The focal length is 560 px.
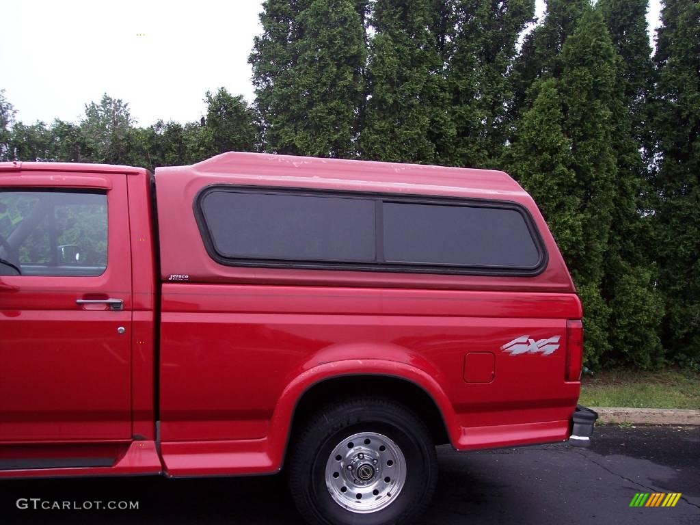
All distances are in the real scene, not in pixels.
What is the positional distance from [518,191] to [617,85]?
548 centimetres

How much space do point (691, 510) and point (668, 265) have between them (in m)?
4.91

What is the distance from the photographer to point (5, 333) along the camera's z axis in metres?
2.99

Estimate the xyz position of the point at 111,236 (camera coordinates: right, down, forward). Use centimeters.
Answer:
(-138, -15, 323)

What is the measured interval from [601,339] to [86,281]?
21.3 ft

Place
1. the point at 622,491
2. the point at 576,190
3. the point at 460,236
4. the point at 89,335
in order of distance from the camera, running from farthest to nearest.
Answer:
the point at 576,190
the point at 622,491
the point at 460,236
the point at 89,335

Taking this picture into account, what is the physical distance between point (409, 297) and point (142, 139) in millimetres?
5592

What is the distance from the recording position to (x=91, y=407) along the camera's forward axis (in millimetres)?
3096

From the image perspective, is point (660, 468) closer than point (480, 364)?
No

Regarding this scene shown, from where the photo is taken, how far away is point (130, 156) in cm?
767

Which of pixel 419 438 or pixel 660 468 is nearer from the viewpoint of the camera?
pixel 419 438

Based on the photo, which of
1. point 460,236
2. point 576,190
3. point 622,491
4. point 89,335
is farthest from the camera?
point 576,190

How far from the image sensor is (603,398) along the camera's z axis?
6750 mm

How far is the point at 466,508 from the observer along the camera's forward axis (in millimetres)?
4031

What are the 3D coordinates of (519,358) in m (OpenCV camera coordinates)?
(1.04, 0.59, 3.45)

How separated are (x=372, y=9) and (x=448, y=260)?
5891 mm

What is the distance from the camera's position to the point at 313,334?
322 cm

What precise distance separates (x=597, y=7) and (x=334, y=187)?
6.38 m

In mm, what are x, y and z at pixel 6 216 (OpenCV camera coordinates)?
(-2008, -270, 3273)

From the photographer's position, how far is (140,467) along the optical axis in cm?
309

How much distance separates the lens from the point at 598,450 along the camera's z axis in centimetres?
535

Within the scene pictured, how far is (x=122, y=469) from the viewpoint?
3.09 meters

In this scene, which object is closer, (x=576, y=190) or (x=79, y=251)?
(x=79, y=251)
